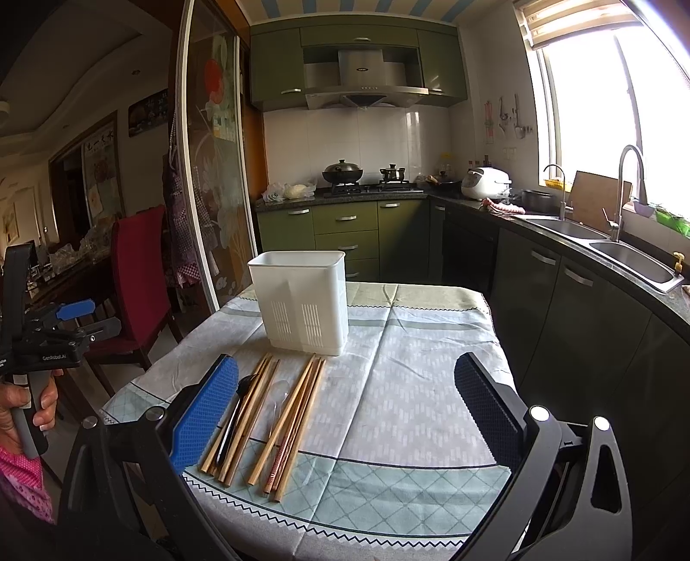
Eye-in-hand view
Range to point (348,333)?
Roughly 455 millimetres.
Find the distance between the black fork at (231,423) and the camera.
Roughly 294 millimetres.
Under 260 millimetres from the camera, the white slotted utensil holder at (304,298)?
No.
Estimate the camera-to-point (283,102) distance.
Roughly 1722 millimetres.
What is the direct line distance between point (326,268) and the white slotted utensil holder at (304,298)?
Roughly 62 millimetres.
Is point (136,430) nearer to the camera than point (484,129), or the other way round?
Point (136,430).
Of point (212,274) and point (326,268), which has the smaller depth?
Point (326,268).
